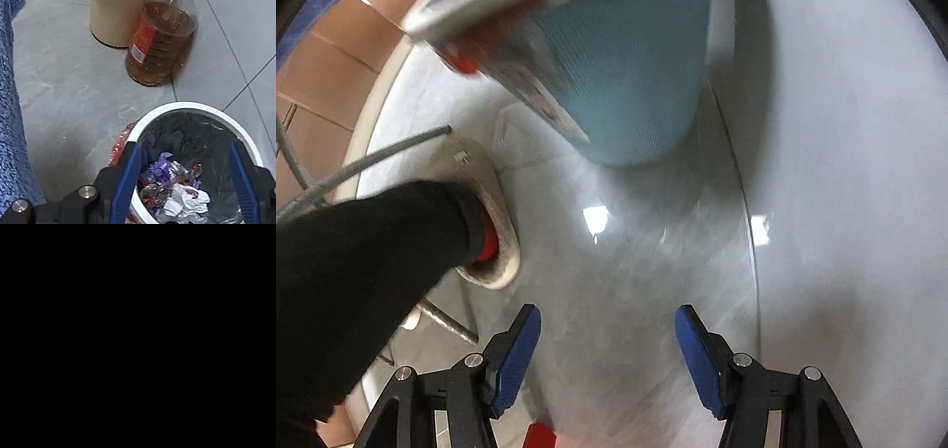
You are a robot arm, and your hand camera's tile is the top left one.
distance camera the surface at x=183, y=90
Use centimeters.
70.5
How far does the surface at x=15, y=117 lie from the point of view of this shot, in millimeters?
136
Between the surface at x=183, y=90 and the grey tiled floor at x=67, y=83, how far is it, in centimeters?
35.3
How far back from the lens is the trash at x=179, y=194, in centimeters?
41.6
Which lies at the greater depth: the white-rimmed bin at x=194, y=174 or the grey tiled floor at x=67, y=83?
grey tiled floor
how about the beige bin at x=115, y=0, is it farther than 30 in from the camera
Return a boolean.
false
